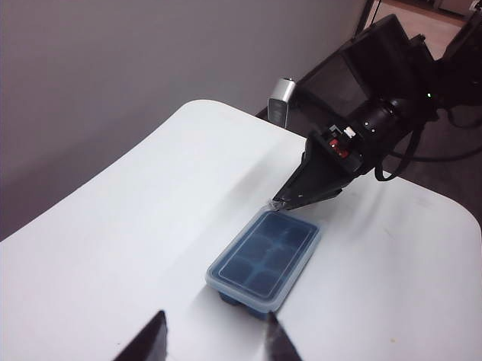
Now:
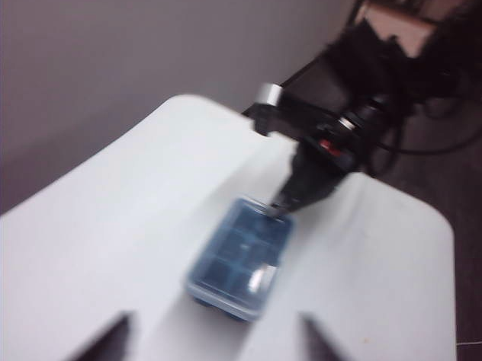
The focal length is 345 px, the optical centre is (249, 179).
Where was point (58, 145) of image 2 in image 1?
[79, 155]
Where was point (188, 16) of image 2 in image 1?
[200, 23]
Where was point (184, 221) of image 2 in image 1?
[203, 222]
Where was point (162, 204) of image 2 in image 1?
[181, 206]
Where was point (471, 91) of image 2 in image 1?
moved
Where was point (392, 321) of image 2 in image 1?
[417, 317]
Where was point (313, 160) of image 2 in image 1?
moved
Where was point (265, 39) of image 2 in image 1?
[277, 41]
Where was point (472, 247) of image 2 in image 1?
out of view
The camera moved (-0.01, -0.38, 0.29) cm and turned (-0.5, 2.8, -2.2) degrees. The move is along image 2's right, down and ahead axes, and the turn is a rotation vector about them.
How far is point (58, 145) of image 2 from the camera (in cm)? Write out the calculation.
Match in image 1: (79, 155)
Lens distortion: small
Corrected for the turn = (79, 155) rotated by (0.5, -2.8, 2.2) degrees = (59, 144)
Shift in x = 59 - 58 = 1 px, too small to triangulate
Depth ≈ 81.0 cm
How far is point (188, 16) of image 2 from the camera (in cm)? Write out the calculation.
Match in image 1: (200, 23)
Lens distortion: small
Corrected for the turn = (200, 23) rotated by (0.5, -2.8, 2.2) degrees = (189, 16)
Shift in x = 189 - 188 = 1 px, too small to triangulate
Depth ≈ 102.4 cm
